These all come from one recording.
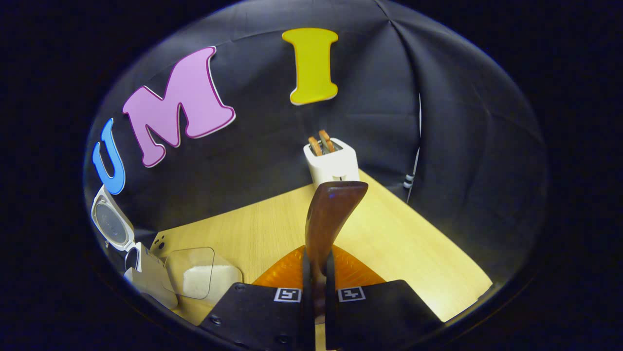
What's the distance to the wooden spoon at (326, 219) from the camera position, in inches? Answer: 3.3 inches.
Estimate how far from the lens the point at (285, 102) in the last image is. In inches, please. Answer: 15.0 inches.
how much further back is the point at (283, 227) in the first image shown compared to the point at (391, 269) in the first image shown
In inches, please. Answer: 7.8 inches.
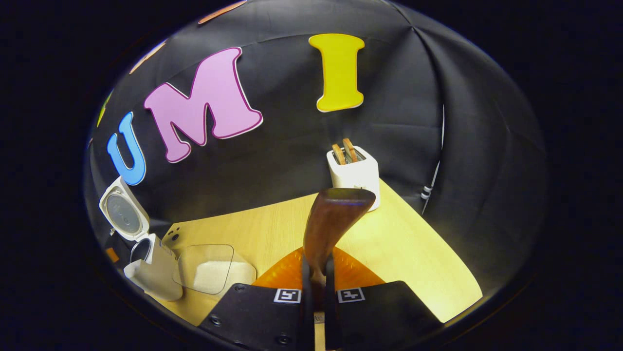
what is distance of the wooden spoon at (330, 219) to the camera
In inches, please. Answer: 3.1 inches.
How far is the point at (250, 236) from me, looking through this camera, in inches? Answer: 18.2 inches.
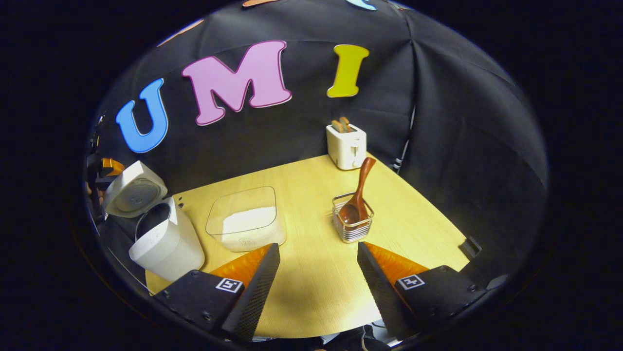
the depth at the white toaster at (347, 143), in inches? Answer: 22.0 inches.
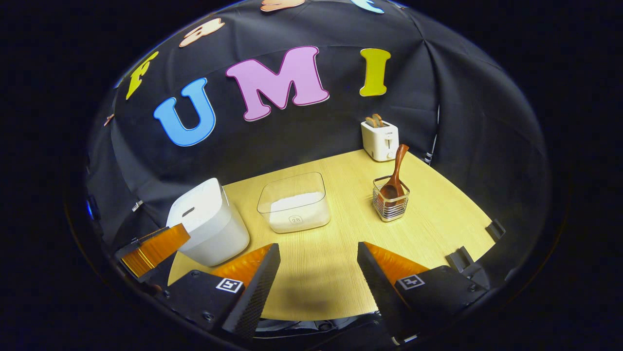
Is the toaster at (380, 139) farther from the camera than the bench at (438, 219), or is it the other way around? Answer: The toaster.
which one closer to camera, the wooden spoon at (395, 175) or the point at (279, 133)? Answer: The wooden spoon at (395, 175).
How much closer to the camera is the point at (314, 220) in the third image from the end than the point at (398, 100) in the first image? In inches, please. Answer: 12.5 inches.
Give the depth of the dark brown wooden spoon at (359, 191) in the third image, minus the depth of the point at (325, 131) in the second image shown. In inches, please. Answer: -4.5 inches.
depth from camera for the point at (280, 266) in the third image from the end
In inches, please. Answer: 3.8 inches.
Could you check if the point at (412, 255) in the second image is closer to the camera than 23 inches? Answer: Yes.
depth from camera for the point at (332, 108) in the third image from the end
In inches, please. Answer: 16.5 inches.
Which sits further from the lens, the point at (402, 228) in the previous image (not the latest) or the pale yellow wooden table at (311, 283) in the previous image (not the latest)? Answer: The point at (402, 228) in the previous image (not the latest).
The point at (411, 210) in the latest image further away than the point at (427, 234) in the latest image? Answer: Yes.
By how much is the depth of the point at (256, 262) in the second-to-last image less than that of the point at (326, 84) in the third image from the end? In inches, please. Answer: 9.9 inches.
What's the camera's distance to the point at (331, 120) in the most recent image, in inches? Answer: 25.6 inches.
